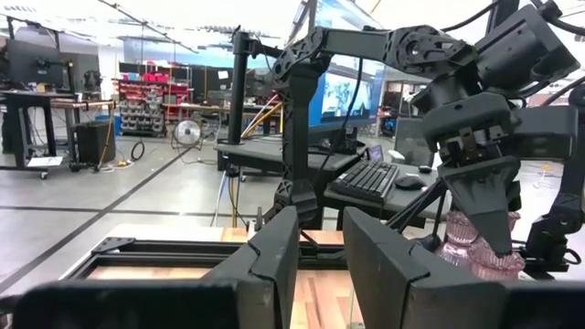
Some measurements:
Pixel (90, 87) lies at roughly 4.4 metres from the camera.
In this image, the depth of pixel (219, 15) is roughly 4.8 metres.
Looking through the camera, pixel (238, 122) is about 1.1 metres away.
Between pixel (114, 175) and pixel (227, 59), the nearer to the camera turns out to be pixel (114, 175).
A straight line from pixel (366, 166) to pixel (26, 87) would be 4.3 metres long.
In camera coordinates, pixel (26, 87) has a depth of 3.5 metres.
